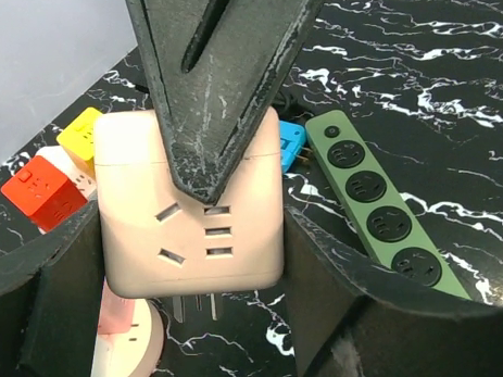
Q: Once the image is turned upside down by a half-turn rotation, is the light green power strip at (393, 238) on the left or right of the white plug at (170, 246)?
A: Left.
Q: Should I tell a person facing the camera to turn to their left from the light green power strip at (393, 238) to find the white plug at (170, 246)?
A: No.
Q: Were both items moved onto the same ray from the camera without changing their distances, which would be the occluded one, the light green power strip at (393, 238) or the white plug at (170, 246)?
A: The light green power strip.
